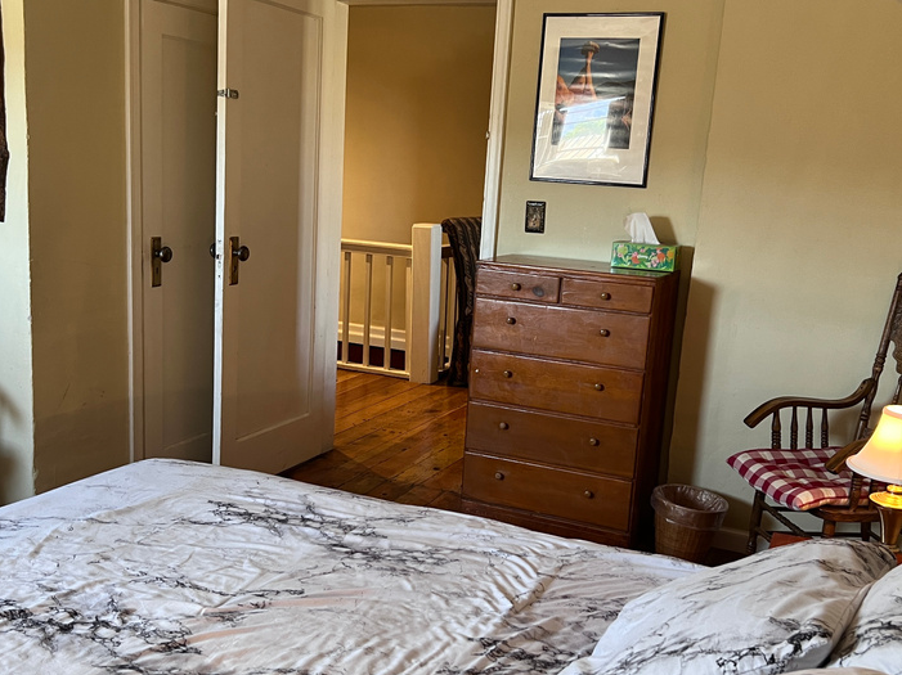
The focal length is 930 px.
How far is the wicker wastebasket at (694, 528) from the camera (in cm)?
310.2
